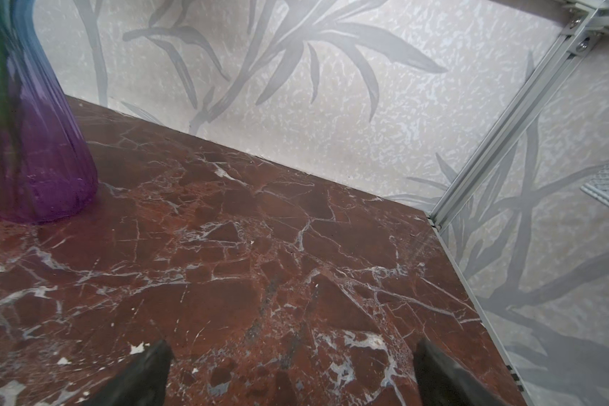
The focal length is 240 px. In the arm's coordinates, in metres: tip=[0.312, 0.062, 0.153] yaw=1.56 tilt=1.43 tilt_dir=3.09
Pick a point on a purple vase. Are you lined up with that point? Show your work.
Purple vase: pixel (22, 143)
Going straight down, the gripper lands: below the picture
Offset right in the picture ≈ -0.245 m
Offset up in the picture ≈ 0.179 m
Picture right, in the arm's axes = (cos(yaw), sin(yaw)) = (cos(1.56), sin(1.56)) = (0.011, 1.000)
Picture up, in the arm's axes = (-sin(yaw), cos(yaw)) = (-1.000, 0.011)
Move = offset right * picture right + offset up * picture up = -0.245 * (0.011, 1.000) + 0.179 * (-1.000, 0.011) = (-0.182, -0.243) m
Target = tip + move = (0.312, 0.062) + (-0.182, -0.243) = (0.130, -0.181) m
Length of the move = sqrt((-0.182)^2 + (-0.243)^2) = 0.304 m
Lined up (within 0.02 m)? 0.304 >= 0.02, so no
